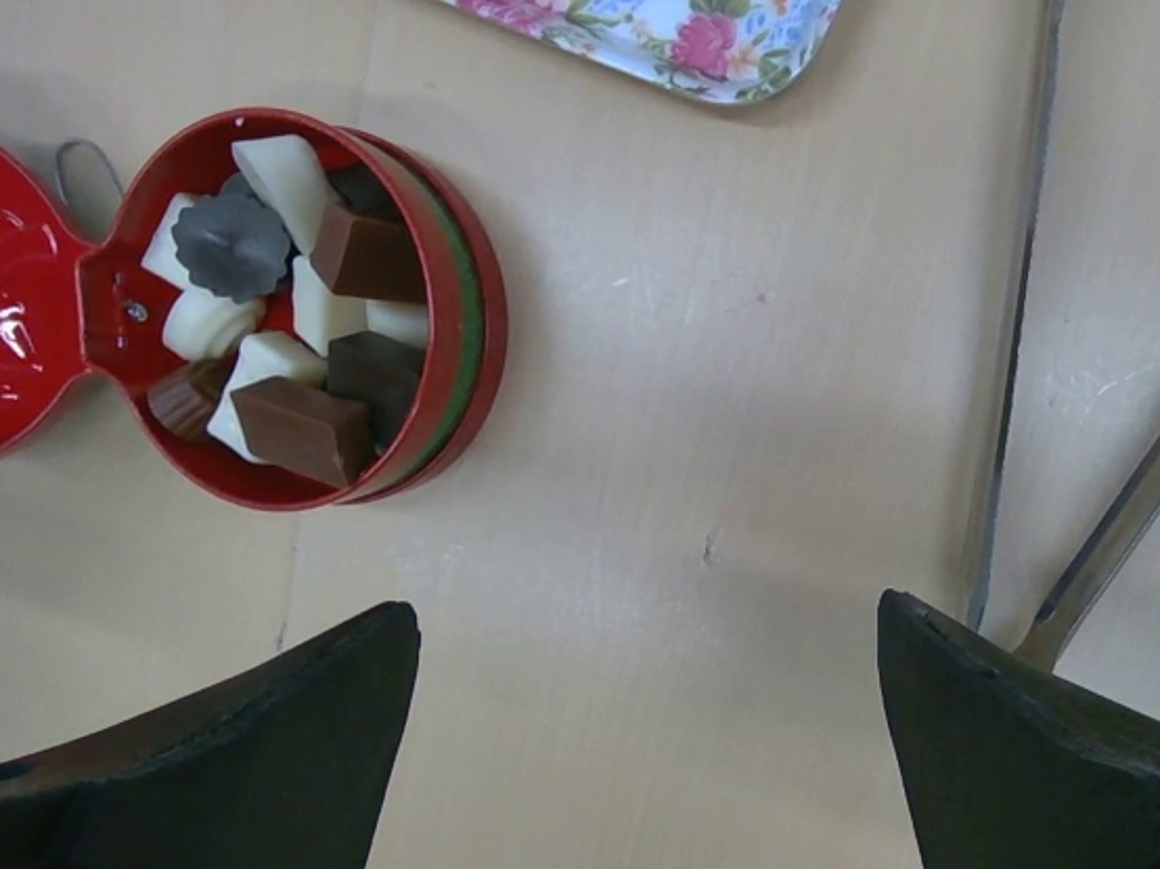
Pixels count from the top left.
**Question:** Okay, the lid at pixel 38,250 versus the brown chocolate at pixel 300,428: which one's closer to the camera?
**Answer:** the brown chocolate

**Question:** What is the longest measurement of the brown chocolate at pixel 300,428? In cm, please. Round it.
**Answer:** about 4 centimeters

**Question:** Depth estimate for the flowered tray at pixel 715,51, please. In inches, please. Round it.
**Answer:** about 8 inches

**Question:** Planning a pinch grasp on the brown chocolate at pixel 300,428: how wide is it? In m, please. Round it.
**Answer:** about 0.02 meters

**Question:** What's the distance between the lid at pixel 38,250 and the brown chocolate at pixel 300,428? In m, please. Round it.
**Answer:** about 0.13 meters

